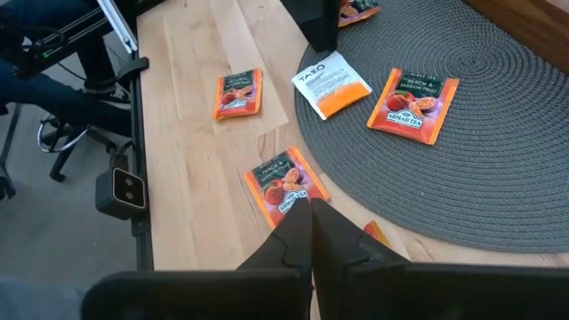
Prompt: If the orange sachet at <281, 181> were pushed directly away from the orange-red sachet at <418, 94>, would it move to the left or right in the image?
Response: Left

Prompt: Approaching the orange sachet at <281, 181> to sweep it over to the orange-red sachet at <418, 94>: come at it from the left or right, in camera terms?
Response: Left

